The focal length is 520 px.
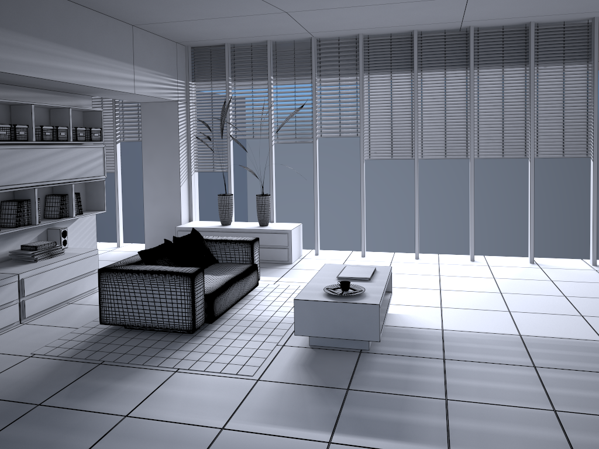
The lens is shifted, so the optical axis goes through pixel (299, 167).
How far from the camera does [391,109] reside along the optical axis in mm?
7036

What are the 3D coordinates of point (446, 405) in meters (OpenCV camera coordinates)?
(0.88, 1.42, 3.07)

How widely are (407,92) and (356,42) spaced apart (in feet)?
3.22

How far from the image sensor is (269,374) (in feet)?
11.5

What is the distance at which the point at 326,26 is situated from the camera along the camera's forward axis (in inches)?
256

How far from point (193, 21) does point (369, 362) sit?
4358 mm

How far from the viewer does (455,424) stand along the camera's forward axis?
112 inches

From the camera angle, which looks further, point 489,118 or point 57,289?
point 489,118

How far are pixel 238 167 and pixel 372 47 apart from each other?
1339 centimetres

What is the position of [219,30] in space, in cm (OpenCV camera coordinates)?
(-104, -177, 667)

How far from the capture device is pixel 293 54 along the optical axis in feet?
24.1

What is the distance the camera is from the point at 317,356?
3.80 meters

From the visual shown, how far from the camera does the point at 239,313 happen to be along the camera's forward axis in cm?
479

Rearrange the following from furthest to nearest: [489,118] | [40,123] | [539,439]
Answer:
[489,118] → [40,123] → [539,439]

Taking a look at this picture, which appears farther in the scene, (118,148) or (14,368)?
(118,148)

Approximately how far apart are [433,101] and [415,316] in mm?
3257

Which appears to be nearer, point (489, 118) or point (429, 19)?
point (429, 19)

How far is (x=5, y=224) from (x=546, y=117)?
6.31 metres

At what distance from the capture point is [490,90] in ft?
22.0

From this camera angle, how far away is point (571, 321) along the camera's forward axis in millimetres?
4439

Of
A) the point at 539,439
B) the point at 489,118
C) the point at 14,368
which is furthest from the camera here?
the point at 489,118

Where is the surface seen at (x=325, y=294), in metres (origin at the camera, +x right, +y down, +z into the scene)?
(0.20, 1.00, 4.04)

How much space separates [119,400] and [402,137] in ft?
16.3
